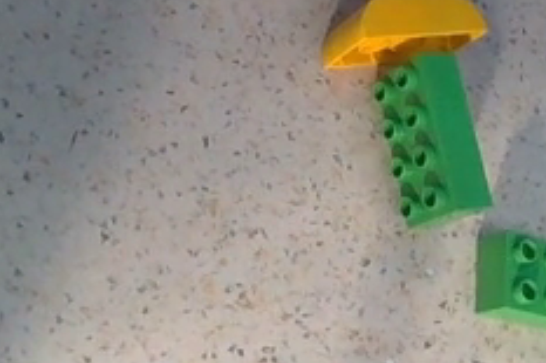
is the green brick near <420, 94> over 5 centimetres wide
no

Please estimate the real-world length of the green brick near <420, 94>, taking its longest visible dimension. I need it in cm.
approximately 6.2 centimetres

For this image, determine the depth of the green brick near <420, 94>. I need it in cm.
approximately 35.5 centimetres

